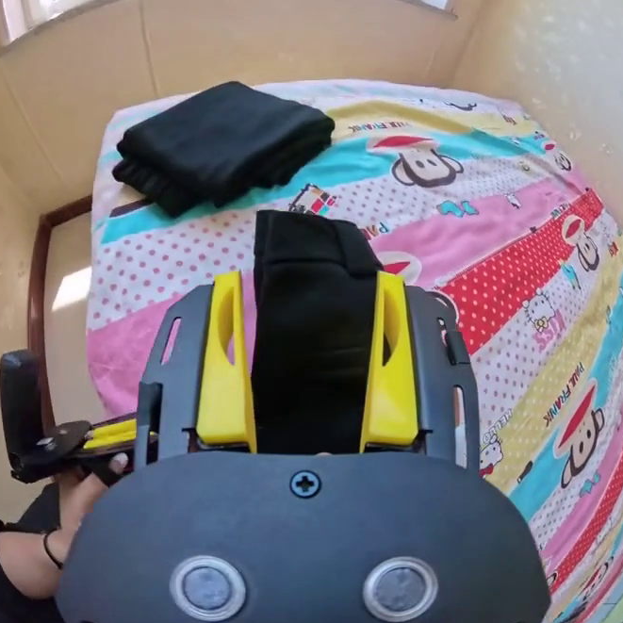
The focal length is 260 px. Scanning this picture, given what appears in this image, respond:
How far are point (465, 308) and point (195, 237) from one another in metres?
0.368

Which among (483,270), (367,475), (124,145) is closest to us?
(367,475)

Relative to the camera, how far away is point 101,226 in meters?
0.257

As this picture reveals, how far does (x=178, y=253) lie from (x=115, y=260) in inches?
3.07

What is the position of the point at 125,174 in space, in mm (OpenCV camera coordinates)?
(-253, -178, 270)

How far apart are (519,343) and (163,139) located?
599mm

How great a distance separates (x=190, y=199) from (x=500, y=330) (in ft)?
1.548

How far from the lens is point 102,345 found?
0.726 ft

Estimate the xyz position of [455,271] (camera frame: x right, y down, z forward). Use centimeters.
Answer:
(21.4, -5.4, 35.2)

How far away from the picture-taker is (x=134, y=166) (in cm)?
27.1

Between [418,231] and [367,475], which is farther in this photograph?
[418,231]

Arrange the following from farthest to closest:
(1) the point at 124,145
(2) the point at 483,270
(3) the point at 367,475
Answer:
(2) the point at 483,270 → (1) the point at 124,145 → (3) the point at 367,475

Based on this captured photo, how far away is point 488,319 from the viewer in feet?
1.113

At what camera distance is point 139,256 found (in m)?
0.258

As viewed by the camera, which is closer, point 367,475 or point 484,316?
point 367,475

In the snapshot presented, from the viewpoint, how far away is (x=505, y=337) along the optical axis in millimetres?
338

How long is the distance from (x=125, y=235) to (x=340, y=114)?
437 mm

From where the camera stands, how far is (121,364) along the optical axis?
220mm

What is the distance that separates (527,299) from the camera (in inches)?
14.72

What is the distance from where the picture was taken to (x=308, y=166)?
35.5cm

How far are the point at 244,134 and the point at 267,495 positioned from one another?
38.6 centimetres

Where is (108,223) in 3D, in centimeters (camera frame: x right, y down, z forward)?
(-25.8, -10.4, 26.0)
